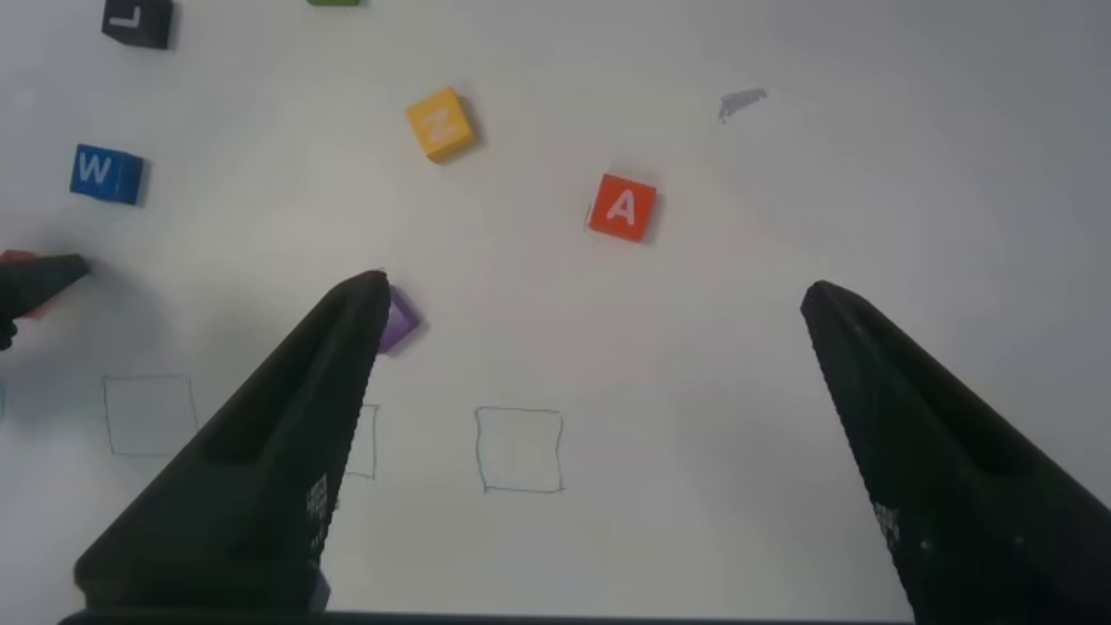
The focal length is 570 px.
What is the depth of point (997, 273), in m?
0.31
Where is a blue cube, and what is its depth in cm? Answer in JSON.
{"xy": [106, 174], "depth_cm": 32.7}
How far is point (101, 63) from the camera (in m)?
0.34
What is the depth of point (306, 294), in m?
0.34
